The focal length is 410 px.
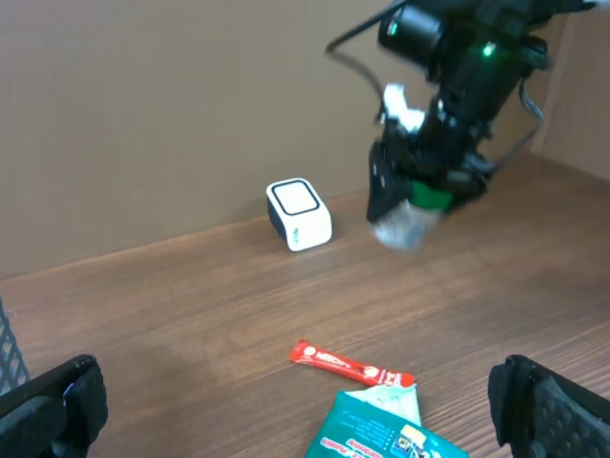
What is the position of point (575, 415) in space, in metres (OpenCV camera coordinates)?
(0.046, 0.032, 0.070)

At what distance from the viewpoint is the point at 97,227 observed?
0.720 meters

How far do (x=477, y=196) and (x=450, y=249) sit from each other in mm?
346

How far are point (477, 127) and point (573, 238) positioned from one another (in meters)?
0.536

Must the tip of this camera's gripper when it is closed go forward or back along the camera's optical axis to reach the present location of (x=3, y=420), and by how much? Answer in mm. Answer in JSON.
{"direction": "back", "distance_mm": 30}

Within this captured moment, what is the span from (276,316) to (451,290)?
0.898 feet

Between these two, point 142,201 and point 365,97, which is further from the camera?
point 365,97

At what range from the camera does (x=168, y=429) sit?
453 mm

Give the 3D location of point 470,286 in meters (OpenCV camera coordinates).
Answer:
(0.259, 0.090, 0.644)

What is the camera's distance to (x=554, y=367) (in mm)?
509

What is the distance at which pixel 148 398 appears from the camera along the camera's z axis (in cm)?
48.8

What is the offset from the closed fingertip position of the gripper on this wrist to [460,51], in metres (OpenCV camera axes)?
(0.128, -0.178, 0.239)

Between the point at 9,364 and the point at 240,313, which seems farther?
the point at 240,313

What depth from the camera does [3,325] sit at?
37.7cm

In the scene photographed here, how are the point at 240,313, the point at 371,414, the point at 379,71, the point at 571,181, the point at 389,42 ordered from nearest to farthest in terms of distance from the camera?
1. the point at 389,42
2. the point at 371,414
3. the point at 240,313
4. the point at 379,71
5. the point at 571,181

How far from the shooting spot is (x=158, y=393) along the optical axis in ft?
1.615

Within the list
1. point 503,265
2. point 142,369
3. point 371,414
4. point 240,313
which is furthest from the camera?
point 503,265

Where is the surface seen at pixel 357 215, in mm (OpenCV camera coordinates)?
(107, -27, 843)

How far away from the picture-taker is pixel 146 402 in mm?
482

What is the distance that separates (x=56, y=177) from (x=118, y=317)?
0.823ft

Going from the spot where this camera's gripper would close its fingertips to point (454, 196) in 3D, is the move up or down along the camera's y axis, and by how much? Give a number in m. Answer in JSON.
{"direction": "up", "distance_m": 0.065}

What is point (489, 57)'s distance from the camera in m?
0.317

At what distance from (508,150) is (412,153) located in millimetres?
829

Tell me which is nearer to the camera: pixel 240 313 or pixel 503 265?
pixel 240 313

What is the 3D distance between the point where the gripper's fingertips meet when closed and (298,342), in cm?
47.4

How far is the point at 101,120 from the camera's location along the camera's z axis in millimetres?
643

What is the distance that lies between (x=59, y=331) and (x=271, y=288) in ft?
1.020
